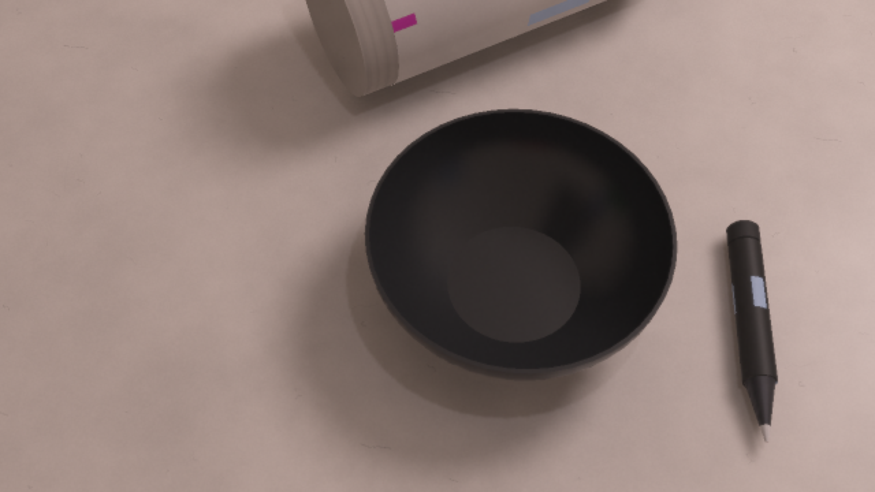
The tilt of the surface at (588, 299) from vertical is 56 degrees.
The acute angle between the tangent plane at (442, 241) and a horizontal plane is 35 degrees.
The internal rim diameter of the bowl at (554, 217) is 11.1 cm.
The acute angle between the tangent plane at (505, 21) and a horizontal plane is 89 degrees.
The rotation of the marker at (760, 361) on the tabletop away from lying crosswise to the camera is 87 degrees.
